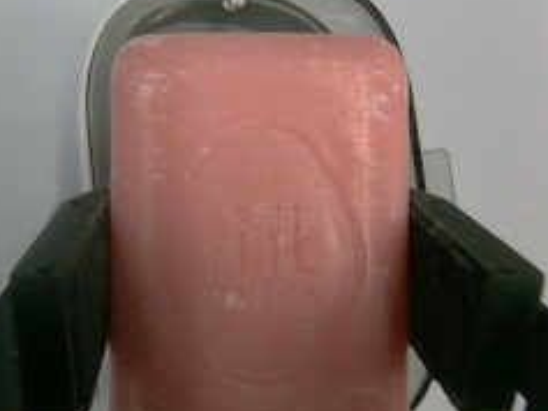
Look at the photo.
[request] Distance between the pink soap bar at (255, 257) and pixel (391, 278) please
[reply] 0.9 inches
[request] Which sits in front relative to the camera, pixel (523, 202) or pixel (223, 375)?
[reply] pixel (223, 375)
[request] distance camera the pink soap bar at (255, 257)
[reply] 3.0 inches
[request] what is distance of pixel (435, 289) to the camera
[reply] 3.1 inches
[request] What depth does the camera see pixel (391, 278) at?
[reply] 3.2 inches
